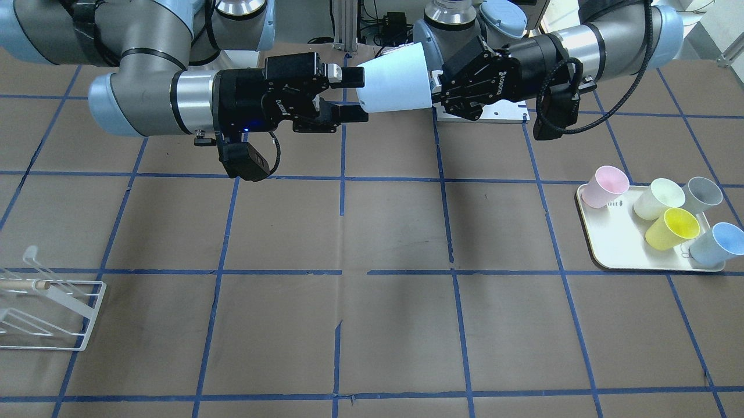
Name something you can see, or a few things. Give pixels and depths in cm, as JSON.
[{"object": "cream white cup", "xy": [653, 201], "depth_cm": 89.6}, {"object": "cream plastic tray", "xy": [615, 234], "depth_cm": 92.6}, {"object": "pink cup", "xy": [608, 183], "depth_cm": 94.3}, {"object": "yellow cup", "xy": [676, 226], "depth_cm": 89.2}, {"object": "grey cup", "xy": [700, 194], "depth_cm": 93.0}, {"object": "white wire cup rack", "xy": [42, 309], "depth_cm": 78.2}]
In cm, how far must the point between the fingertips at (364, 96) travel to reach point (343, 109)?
5.4
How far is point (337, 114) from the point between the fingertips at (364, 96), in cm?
5.9
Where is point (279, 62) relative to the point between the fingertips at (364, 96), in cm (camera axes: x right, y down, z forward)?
-8.9, -1.8, -6.4
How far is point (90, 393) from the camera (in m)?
0.716
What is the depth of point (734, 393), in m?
0.767
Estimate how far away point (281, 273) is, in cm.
84.4
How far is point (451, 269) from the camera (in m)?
0.866
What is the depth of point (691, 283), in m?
0.872
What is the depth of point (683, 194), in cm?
90.1
